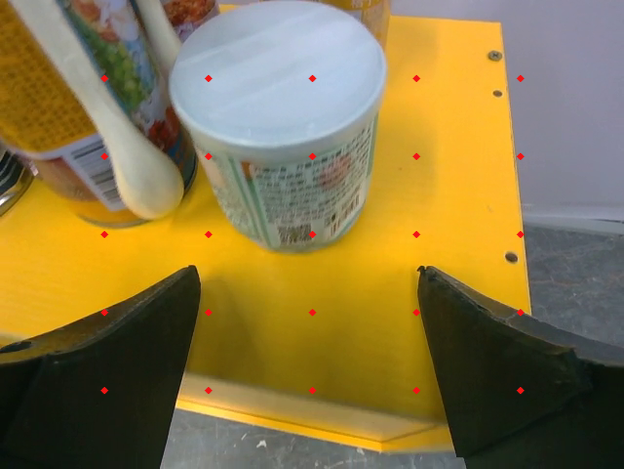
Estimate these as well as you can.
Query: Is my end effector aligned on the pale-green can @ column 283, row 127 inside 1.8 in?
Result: No
